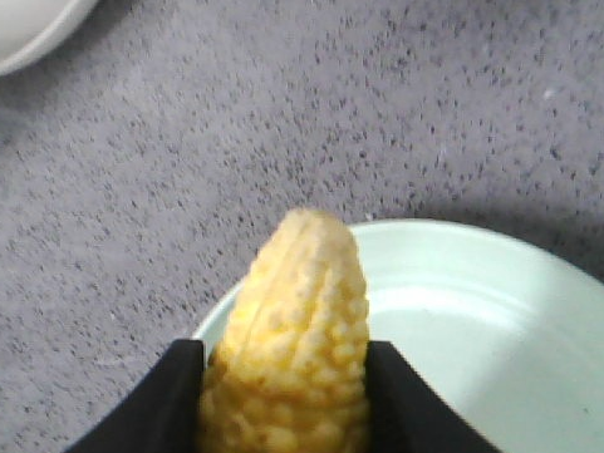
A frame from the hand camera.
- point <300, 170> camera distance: 26.1cm.
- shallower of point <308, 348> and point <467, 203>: Point <308, 348>.
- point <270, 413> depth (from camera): 9.0cm.
